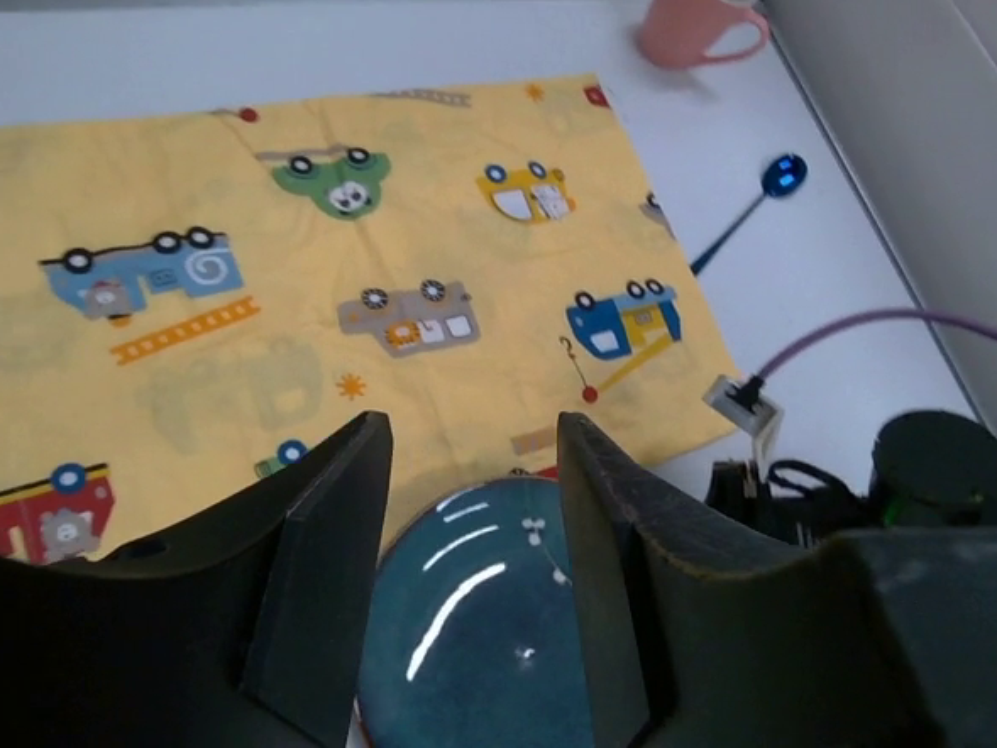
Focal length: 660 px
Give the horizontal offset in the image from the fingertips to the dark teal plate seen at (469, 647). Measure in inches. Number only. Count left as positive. +0.4
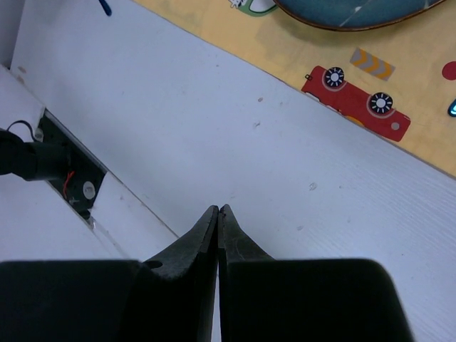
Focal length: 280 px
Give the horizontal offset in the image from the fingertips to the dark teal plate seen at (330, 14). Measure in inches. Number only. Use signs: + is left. -3.7
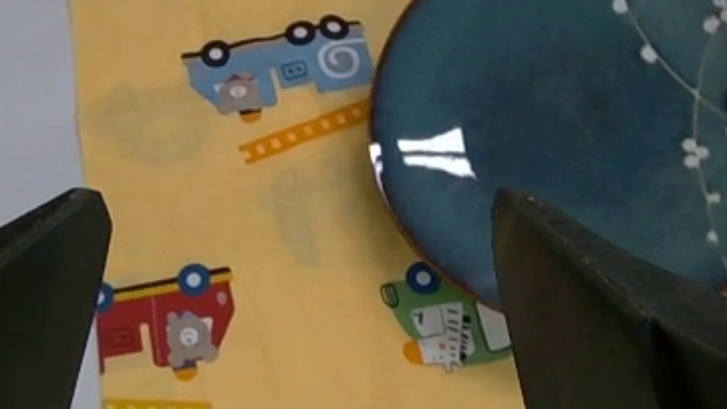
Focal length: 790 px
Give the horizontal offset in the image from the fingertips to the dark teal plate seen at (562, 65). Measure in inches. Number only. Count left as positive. -5.4
